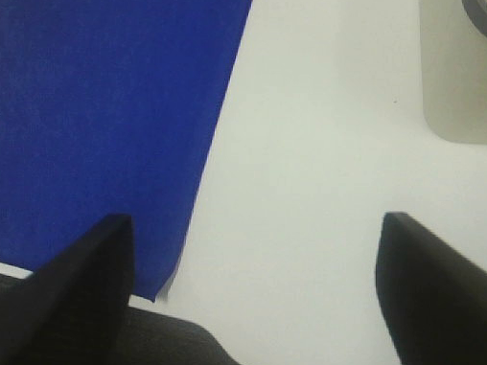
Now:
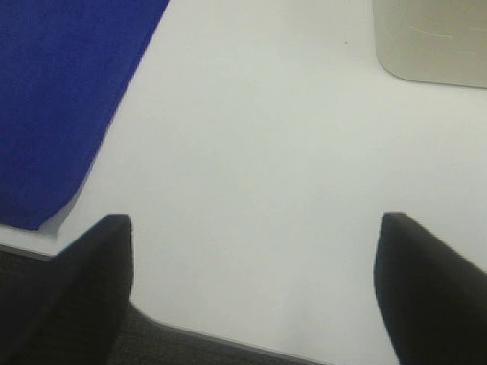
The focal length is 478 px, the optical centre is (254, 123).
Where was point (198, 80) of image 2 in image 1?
[265, 152]
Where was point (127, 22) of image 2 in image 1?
[200, 96]
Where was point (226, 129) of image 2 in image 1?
[291, 201]
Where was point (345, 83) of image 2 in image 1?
[395, 149]
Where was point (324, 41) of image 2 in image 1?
[375, 103]
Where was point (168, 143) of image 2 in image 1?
[244, 215]
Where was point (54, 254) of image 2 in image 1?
[168, 315]
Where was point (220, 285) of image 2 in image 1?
[294, 343]
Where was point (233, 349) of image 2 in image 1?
out of view
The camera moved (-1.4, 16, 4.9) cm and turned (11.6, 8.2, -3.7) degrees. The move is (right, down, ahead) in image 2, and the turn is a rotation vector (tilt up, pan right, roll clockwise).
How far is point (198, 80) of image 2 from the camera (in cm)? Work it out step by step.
In image 1: (265, 152)
Lens distortion: small
With the camera's turn undone = (265, 152) rotated by (-11.6, -8.2, 3.7) degrees = (190, 251)
Disparity in y = 251 - 80 = 171 px
Pixels from centre = 251 - 123 = 128 px
Depth = (focal length * move down - pixels from centre * move ahead) / disparity = (478 * 16 - 128 * 4.9) / 171 = (7648 - 627.2) / 171 = 7020.8 / 171 = 41.1 cm
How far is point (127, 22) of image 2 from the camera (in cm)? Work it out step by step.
In image 1: (200, 96)
Lens distortion: small
With the camera's turn undone = (200, 96) rotated by (-11.6, -8.2, 3.7) degrees = (127, 188)
Disparity in y = 188 - 22 = 166 px
Pixels from centre = 188 - 123 = 65 px
Depth = (focal length * move down - pixels from centre * move ahead) / disparity = (478 * 16 - 65 * 4.9) / 166 = (7648 - 318.5) / 166 = 7329.5 / 166 = 44.2 cm
